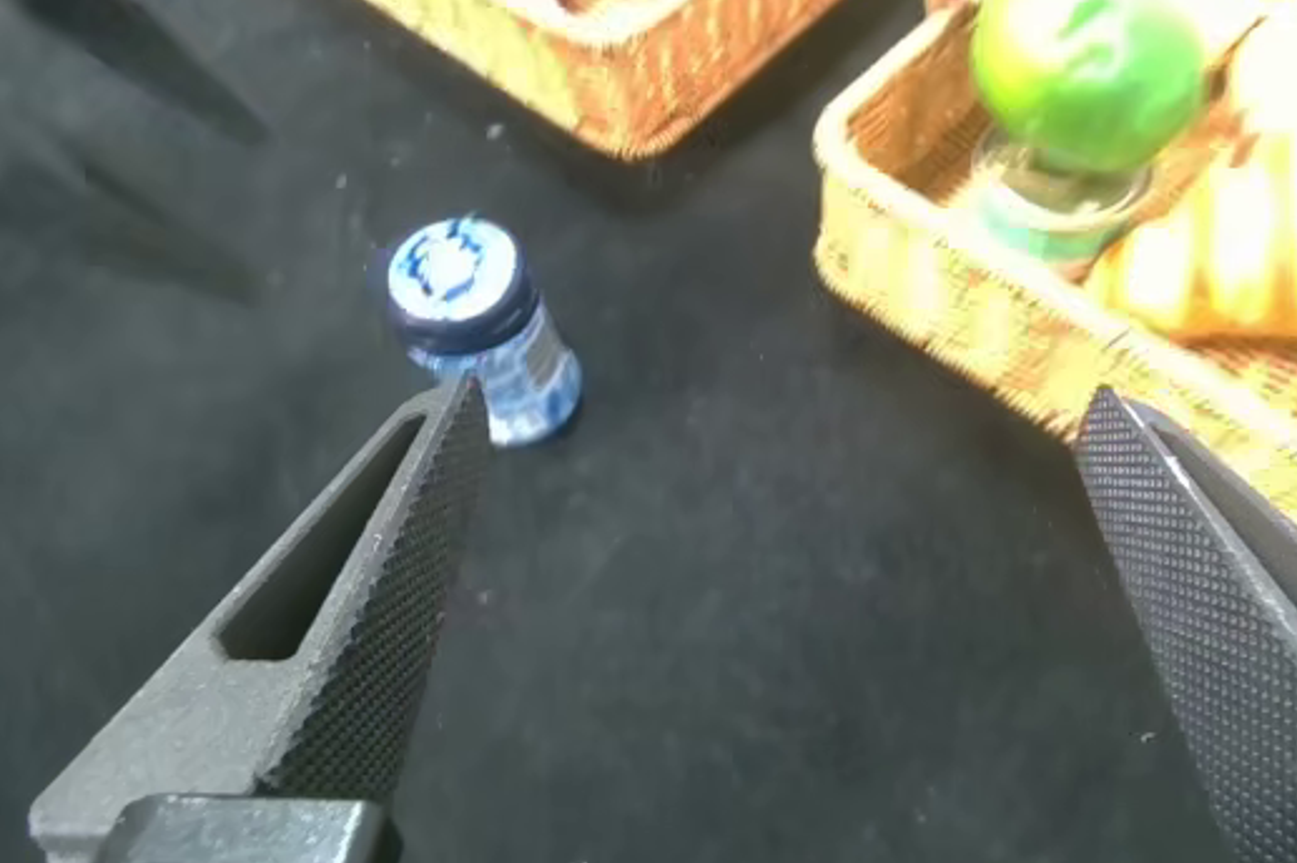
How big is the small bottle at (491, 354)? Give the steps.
True size ≈ 8.9 cm
Opposite edges: (424, 228), (537, 441)
Size in the image = √((537 - 424)² + (441 - 228)²) = 241 px
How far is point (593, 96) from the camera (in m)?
0.360
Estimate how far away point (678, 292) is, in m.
0.350
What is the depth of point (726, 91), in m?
0.399
